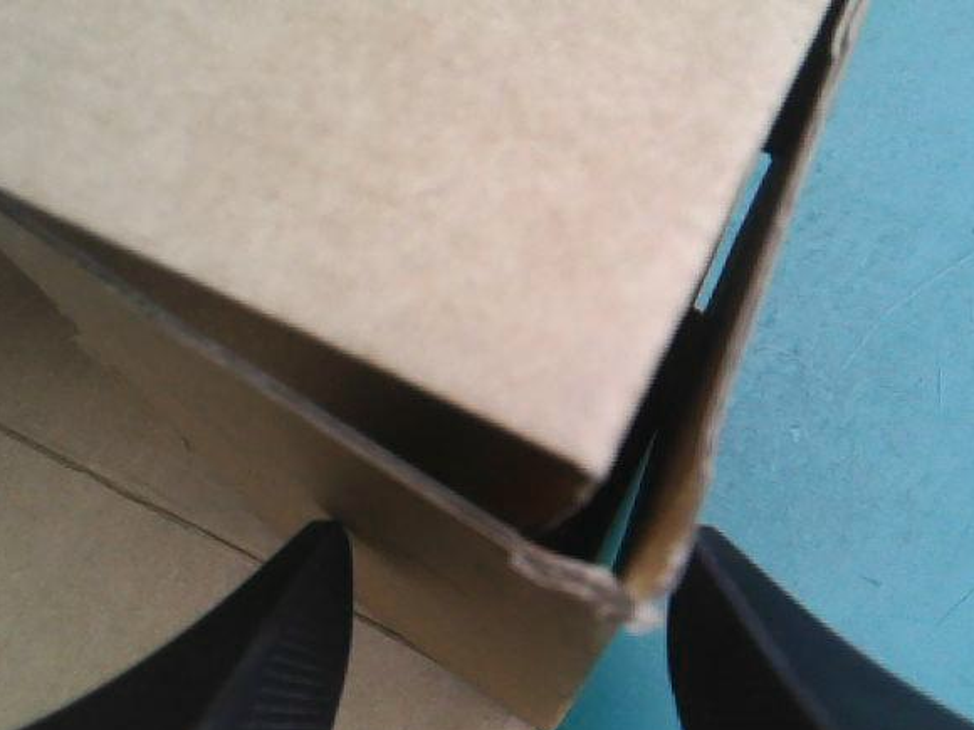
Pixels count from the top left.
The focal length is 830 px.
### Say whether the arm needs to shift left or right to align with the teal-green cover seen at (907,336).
Right.

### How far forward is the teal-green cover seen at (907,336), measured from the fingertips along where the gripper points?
About 0.150 meters.

